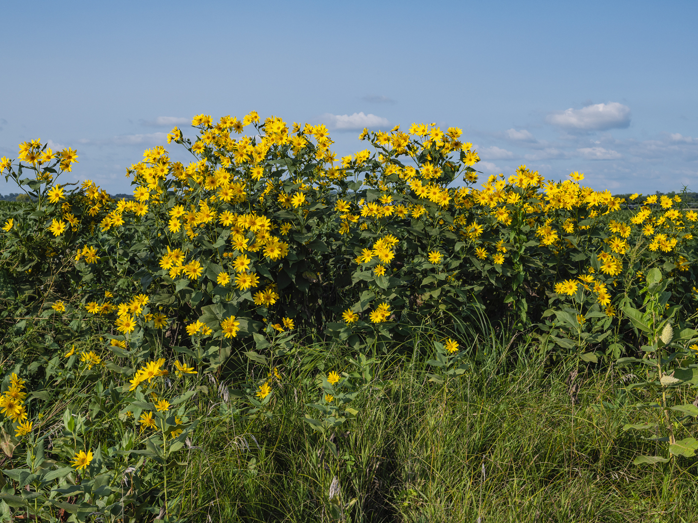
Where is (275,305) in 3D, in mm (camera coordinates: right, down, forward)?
(-488, 294, 3417)

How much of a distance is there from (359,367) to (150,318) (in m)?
1.35

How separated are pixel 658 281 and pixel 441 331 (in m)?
1.43

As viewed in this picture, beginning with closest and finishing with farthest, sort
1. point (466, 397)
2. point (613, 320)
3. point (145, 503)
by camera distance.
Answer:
1. point (145, 503)
2. point (466, 397)
3. point (613, 320)

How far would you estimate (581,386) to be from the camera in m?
3.50

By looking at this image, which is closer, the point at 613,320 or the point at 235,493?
the point at 235,493

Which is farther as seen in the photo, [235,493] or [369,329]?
[369,329]

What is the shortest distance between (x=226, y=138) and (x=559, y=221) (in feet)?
8.72

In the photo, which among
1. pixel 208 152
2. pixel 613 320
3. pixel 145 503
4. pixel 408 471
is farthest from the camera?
pixel 613 320

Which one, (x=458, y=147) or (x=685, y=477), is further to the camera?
(x=458, y=147)

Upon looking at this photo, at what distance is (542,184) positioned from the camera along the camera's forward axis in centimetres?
411

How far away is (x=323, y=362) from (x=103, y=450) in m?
1.22

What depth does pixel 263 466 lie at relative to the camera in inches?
88.9

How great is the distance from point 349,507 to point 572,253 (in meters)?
2.76

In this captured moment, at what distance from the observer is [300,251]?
3385 millimetres

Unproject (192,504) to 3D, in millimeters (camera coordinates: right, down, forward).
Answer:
(-597, 926, 1947)

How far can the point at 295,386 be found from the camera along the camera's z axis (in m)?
2.87

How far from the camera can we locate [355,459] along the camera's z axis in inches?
90.1

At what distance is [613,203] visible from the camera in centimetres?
411

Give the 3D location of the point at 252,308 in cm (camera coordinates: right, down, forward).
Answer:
(-60, 29, 320)

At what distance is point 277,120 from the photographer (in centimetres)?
356

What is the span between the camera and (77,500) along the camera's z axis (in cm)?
191

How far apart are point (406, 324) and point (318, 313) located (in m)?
0.71
